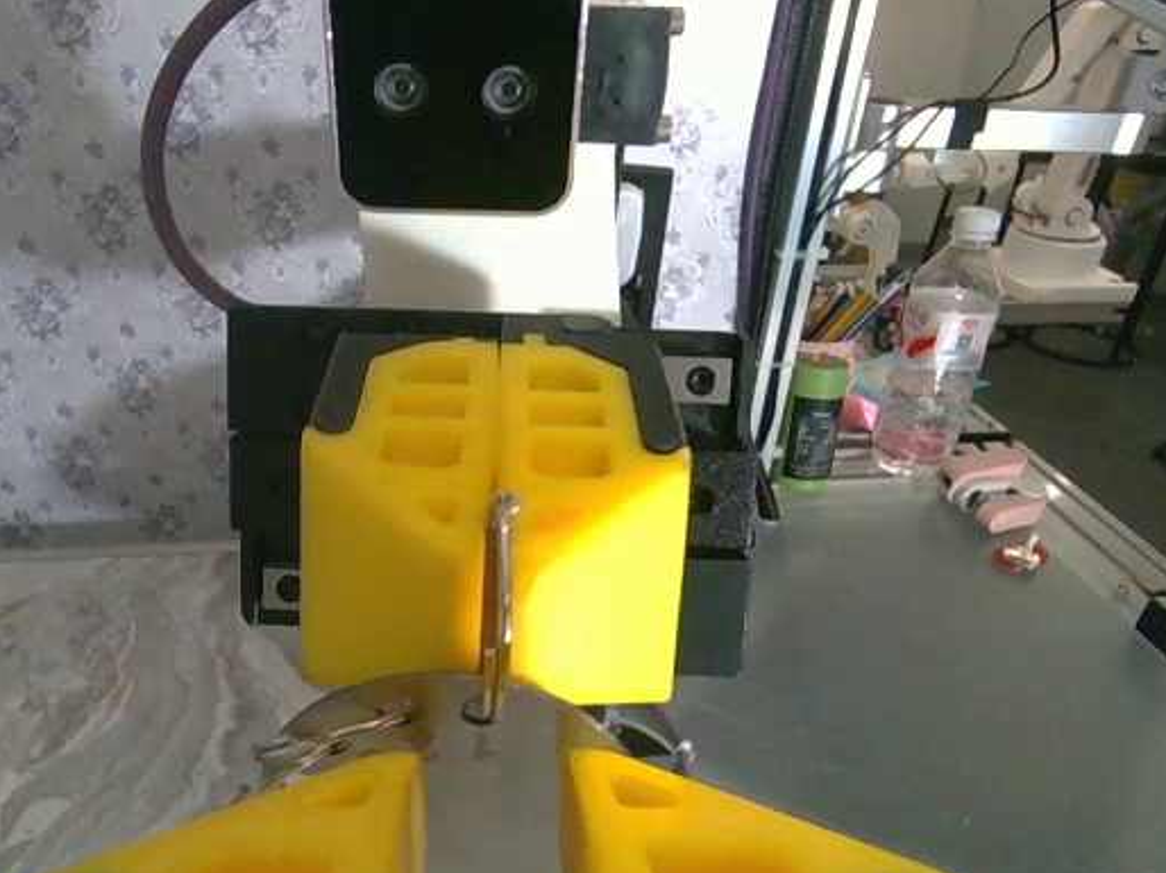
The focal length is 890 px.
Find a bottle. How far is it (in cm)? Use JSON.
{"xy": [956, 291], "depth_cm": 71.2}
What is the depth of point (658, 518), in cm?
10.7
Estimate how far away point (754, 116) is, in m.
0.630
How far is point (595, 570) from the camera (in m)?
0.099
